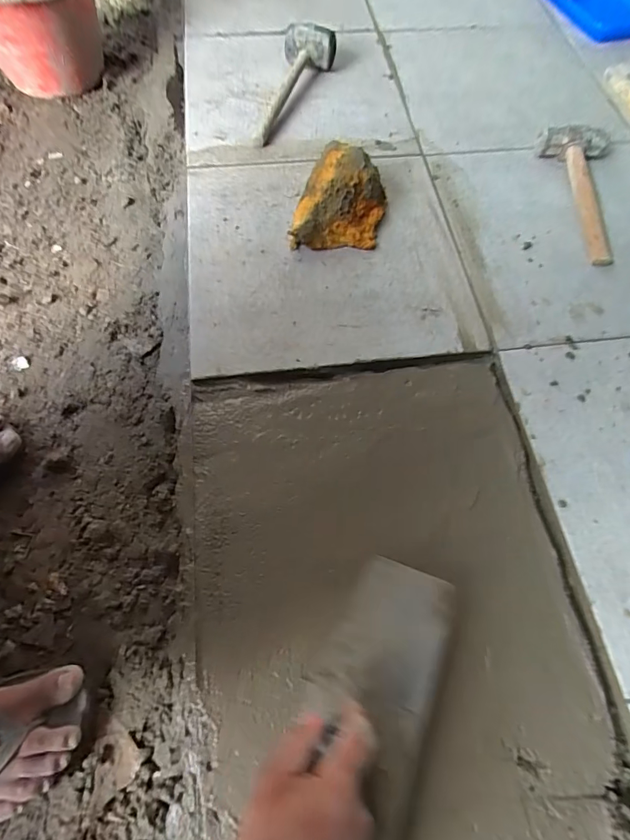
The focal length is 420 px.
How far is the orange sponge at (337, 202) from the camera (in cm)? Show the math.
Opposite edges: (337, 141), (337, 248)
Real size ≈ 15.7 cm
Apparent size = 248 − 141 = 107 px
Distance = focal length × real size ÷ apparent size = 420 × 15.7 ÷ 107 = 61.6 cm
